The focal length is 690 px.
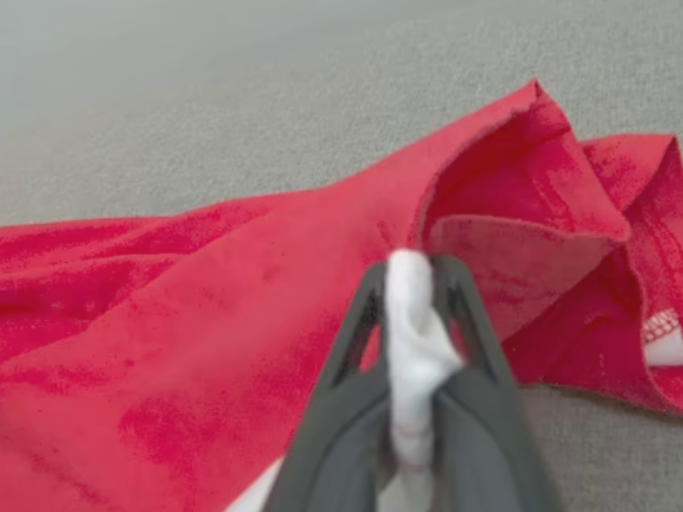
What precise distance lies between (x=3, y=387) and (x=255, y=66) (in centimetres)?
29.2

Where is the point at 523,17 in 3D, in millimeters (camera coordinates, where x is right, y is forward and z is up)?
(92, 333, 121)

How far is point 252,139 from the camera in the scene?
14.08 inches

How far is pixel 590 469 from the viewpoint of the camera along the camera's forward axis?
0.164 meters

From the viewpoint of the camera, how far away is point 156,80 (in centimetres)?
86.7

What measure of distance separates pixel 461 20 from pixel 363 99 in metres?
0.079

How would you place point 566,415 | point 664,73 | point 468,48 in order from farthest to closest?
point 468,48
point 664,73
point 566,415

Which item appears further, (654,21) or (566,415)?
(654,21)

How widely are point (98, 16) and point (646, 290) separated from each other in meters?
0.790

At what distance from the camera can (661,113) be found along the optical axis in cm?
23.2

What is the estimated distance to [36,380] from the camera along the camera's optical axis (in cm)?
20.5

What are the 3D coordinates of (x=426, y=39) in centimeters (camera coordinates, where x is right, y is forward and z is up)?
(4.6, 36.0, 11.7)

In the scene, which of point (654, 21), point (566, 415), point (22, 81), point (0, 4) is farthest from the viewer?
point (22, 81)

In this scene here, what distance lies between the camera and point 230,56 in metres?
0.795

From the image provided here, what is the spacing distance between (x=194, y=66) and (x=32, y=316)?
0.644 metres

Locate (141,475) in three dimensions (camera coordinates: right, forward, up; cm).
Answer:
(-4.8, 17.2, -5.3)

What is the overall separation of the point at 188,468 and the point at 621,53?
22.5 cm

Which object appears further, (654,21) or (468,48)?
(468,48)

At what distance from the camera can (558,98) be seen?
264mm

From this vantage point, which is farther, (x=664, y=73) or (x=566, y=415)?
(x=664, y=73)

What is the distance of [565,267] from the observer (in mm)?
149

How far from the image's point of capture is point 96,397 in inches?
7.57

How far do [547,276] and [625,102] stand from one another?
129mm
